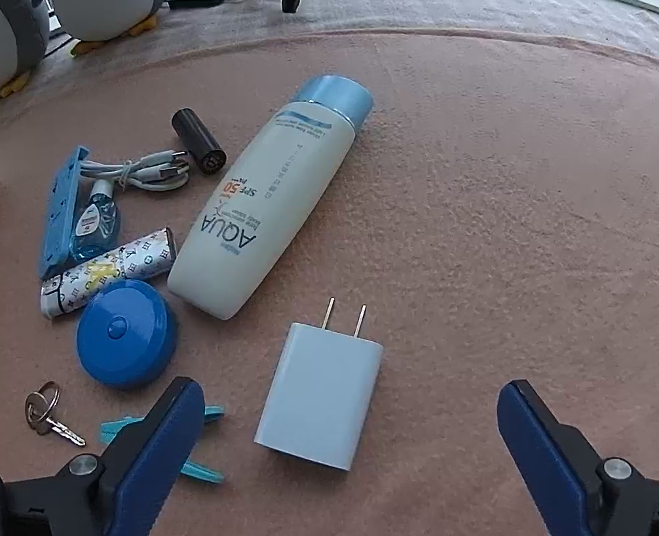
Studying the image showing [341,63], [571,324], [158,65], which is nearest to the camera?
[571,324]

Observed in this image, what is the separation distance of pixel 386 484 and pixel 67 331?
6.57 inches

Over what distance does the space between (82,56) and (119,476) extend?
435 mm

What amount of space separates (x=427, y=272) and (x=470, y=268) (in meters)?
0.021

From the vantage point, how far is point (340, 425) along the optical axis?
0.128 m

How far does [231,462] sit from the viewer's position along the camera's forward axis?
142 millimetres

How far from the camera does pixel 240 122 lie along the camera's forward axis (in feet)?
0.776

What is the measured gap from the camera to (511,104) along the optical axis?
235 millimetres

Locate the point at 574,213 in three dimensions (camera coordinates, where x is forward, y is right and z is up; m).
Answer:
(0.189, 0.132, 0.030)

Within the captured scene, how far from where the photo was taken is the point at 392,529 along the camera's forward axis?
0.413 ft

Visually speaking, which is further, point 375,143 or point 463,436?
point 375,143

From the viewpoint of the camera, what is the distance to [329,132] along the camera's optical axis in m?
0.189

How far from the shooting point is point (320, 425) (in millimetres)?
129

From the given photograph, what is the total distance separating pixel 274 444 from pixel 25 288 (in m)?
0.178

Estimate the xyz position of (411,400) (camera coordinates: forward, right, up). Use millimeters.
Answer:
(151, 32, -52)

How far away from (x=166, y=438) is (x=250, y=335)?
8.6 cm

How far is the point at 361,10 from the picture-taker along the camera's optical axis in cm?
31.4

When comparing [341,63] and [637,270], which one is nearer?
[637,270]

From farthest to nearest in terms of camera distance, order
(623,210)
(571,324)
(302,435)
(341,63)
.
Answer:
(341,63) > (623,210) > (571,324) > (302,435)

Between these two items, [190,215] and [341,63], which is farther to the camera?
[341,63]

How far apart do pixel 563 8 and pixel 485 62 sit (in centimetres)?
21.9

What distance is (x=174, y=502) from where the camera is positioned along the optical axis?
0.135m

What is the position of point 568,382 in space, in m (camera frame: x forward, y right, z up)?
(0.147, 0.102, -0.049)
